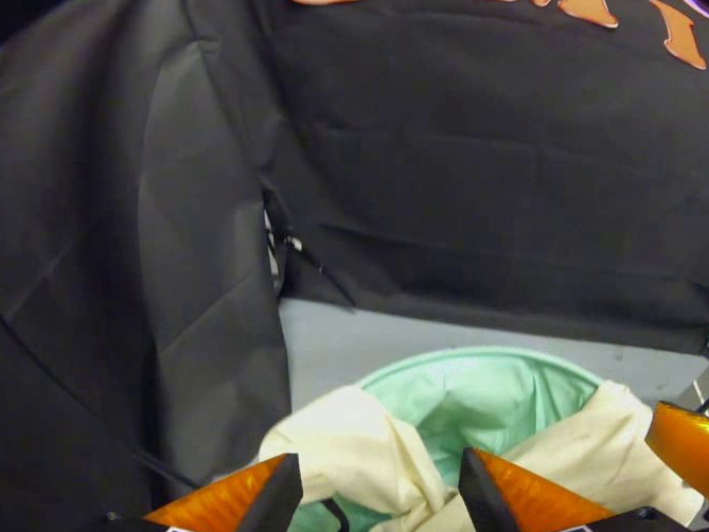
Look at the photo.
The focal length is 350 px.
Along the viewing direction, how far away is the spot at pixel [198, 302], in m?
0.719
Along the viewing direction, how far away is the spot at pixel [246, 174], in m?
0.851
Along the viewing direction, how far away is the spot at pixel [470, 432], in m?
0.399
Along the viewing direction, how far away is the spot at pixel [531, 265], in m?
0.906
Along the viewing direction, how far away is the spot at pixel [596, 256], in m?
0.813
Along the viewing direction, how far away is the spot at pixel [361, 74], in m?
0.708
